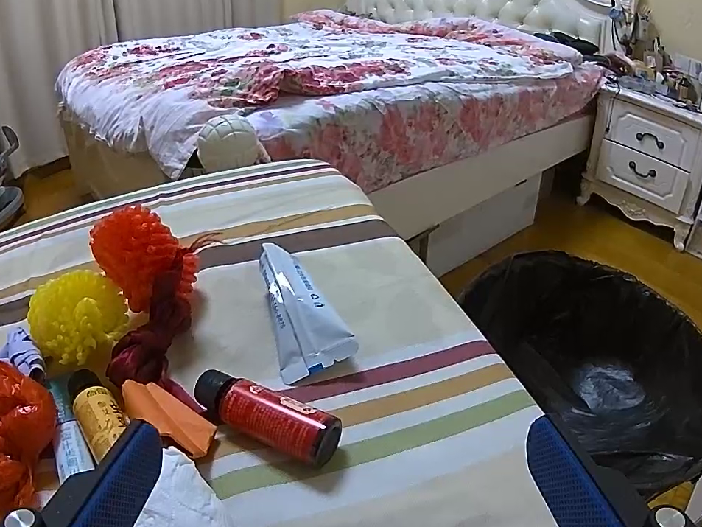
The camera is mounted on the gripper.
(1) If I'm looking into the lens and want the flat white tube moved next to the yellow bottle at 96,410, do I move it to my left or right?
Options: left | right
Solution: right
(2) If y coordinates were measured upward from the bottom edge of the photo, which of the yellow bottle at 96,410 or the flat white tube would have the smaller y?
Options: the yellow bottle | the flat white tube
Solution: the yellow bottle
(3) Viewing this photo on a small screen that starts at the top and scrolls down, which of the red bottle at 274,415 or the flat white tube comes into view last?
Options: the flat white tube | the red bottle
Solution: the red bottle
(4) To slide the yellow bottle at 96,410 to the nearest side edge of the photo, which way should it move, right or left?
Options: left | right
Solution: left
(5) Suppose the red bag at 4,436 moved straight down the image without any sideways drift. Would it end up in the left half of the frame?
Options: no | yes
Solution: yes
